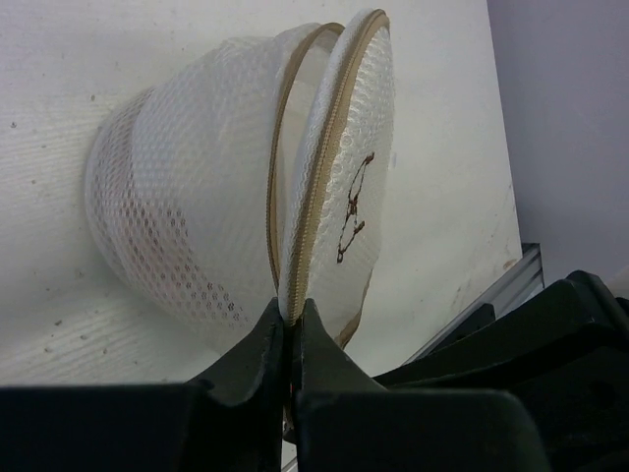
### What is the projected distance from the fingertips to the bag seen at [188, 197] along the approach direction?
0.047 metres more.

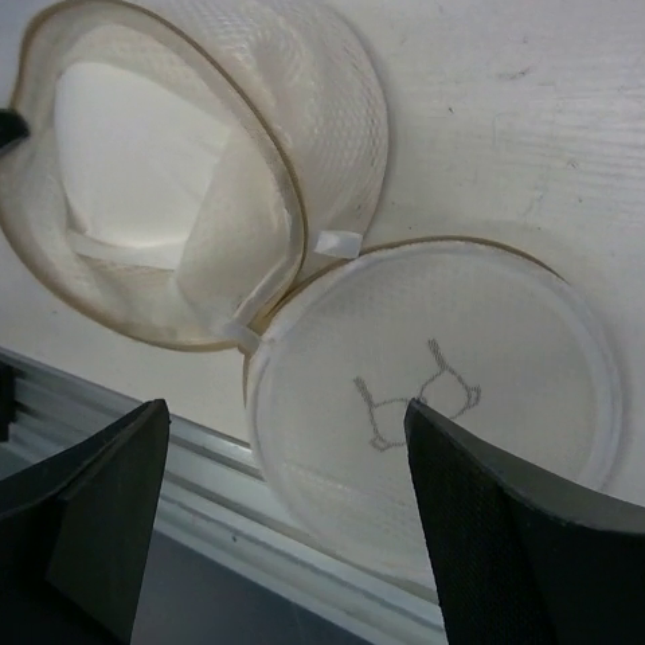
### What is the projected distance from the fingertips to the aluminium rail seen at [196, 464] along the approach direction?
0.078 metres more.

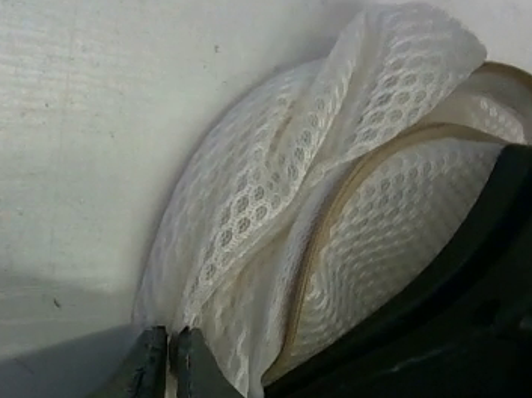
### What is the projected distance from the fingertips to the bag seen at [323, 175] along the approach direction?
0.030 metres more.

